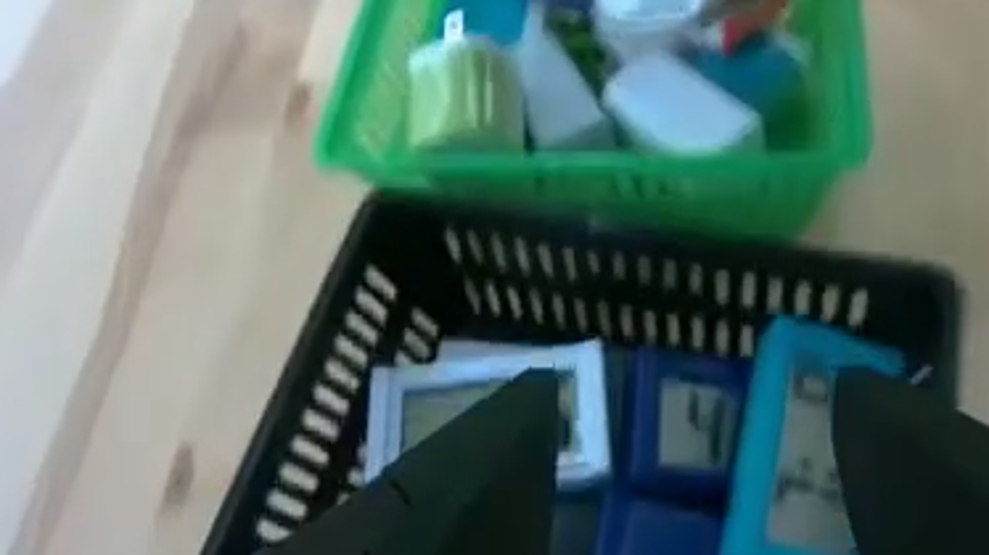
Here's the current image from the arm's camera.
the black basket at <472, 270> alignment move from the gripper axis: Left: 0.054 metres, down: 0.034 metres.
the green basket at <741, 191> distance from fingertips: 0.130 metres.
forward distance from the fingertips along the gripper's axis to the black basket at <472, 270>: 0.131 metres.
